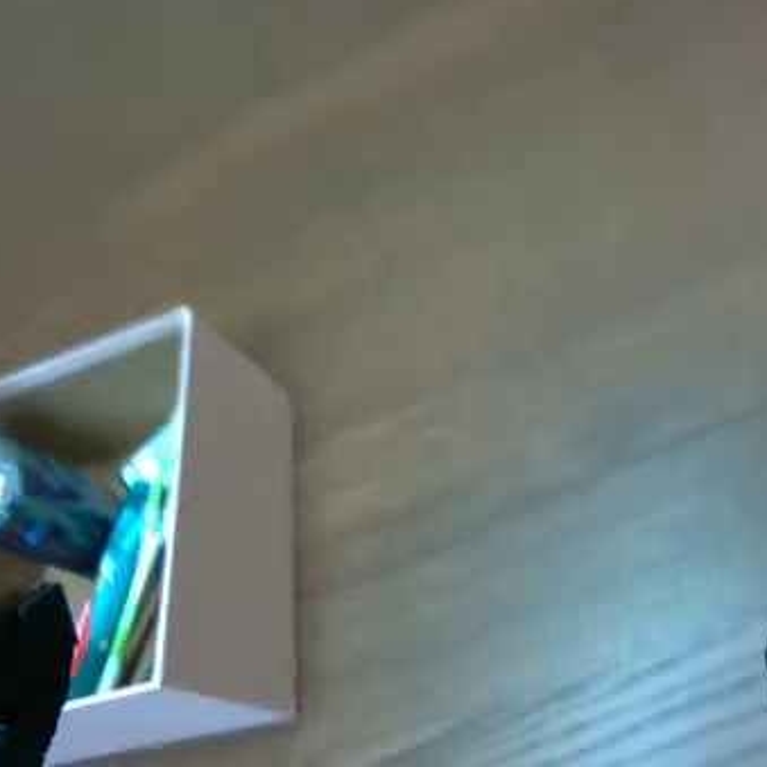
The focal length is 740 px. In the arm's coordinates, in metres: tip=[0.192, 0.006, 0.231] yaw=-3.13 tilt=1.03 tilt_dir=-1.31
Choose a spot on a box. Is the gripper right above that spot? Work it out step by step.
Box: pixel (152, 374)
Spot straight below the gripper: (644, 751)
Offset right in the picture ≈ -0.237 m
Offset up in the picture ≈ 0.191 m
Picture right, in the arm's axes = (cos(yaw), sin(yaw)) = (cos(-3.13), sin(-3.13)) = (-1.000, -0.012)
Picture up, in the arm's axes = (-sin(yaw), cos(yaw)) = (0.012, -1.000)
Move = offset right × picture right + offset up × picture up = -0.237 × (-1.000, -0.012) + 0.191 × (0.012, -1.000) = (0.239, -0.188) m
New position = tip + move = (0.192, 0.006) + (0.239, -0.188) = (0.431, -0.182) m
Distance to move = √(0.239² + (-0.188)²) = 0.304 m
Lined up (within 0.02 m)? 0.304 ≥ 0.02, so no
